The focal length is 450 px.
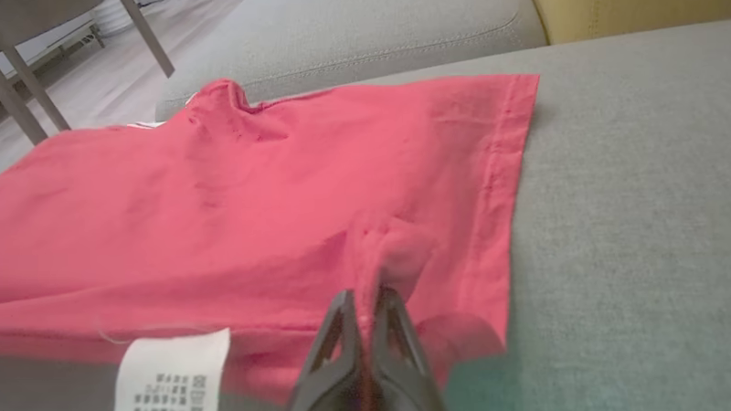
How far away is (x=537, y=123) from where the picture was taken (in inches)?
10.78

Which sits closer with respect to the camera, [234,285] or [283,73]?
[234,285]

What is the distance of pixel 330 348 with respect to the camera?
0.086 m

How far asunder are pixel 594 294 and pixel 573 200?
0.057 m

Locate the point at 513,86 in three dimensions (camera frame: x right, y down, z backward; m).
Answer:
(0.093, -0.074, -0.295)

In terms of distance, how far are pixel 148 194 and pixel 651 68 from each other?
1.079ft

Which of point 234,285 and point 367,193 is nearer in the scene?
point 234,285

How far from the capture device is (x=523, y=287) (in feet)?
0.600

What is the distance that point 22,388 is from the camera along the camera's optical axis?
0.699 ft

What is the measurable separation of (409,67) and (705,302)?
0.473 m

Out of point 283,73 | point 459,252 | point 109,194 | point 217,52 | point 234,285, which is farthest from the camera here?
point 217,52

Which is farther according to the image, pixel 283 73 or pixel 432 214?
pixel 283 73

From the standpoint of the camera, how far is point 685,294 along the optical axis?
0.537 ft

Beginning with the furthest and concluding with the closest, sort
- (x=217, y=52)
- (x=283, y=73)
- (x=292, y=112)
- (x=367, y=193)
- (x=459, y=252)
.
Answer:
(x=217, y=52), (x=283, y=73), (x=292, y=112), (x=367, y=193), (x=459, y=252)

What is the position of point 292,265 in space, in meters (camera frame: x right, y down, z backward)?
(-0.027, 0.022, -0.166)

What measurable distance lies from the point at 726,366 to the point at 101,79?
2.765 m

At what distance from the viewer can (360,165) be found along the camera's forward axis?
0.807 ft

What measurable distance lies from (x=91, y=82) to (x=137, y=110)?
808 mm

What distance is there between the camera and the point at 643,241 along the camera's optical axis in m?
0.187

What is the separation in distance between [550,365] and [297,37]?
59.1cm

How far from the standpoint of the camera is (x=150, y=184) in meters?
0.288

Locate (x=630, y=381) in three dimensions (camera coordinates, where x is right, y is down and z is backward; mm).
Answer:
(89, 59, -145)

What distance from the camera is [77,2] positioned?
42.74 inches
